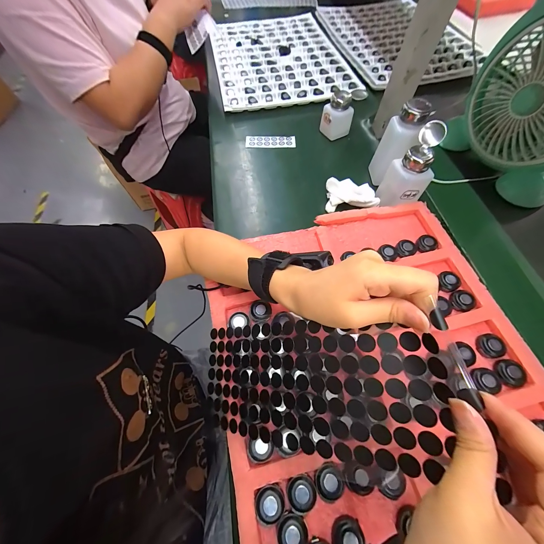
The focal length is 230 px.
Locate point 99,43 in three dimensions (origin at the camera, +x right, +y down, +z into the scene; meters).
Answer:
(-0.360, -0.477, 0.484)

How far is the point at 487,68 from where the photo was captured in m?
0.411

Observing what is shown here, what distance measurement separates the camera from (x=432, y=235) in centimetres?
37.3

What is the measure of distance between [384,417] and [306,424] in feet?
0.209

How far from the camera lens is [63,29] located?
432mm

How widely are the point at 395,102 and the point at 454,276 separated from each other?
0.356m

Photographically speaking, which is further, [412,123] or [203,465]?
[412,123]

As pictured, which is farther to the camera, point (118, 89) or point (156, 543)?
point (118, 89)

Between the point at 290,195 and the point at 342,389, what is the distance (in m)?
0.351

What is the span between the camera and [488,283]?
16.54 inches

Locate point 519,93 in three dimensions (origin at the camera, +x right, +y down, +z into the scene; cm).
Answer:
(39.6, -28.5, 37.0)

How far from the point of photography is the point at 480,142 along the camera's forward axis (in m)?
0.453

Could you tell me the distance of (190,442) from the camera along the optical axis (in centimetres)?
29.5

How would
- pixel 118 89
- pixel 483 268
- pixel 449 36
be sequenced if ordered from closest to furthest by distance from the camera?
1. pixel 483 268
2. pixel 118 89
3. pixel 449 36

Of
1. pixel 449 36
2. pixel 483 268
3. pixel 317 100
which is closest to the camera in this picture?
pixel 483 268

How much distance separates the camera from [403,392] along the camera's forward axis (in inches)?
6.38

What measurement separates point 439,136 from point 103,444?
1.687 ft

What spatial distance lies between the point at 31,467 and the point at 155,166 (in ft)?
2.630

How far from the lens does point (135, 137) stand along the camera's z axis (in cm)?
71.4

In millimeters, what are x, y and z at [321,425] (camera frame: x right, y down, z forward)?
(40, 124, 188)

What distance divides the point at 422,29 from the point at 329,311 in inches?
18.48

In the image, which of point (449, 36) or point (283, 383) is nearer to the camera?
point (283, 383)

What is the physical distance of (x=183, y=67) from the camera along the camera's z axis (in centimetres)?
146.8
